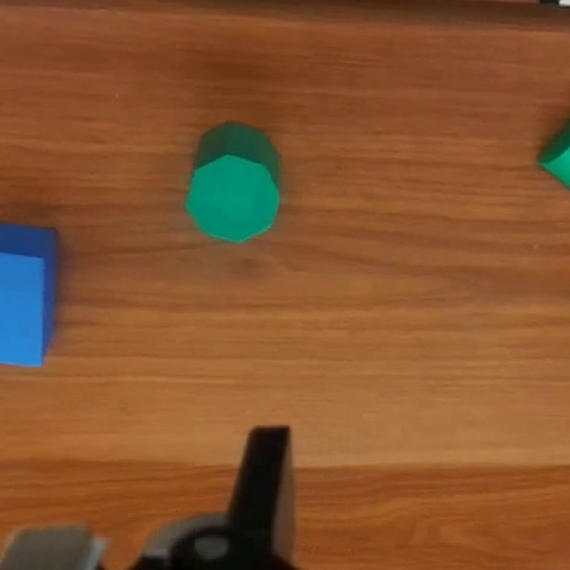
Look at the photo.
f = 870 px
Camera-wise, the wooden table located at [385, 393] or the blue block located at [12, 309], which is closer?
blue block
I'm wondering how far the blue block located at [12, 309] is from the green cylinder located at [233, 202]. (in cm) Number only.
11.6
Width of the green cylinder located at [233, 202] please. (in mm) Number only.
37
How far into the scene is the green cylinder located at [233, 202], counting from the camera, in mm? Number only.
366
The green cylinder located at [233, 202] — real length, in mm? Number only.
52
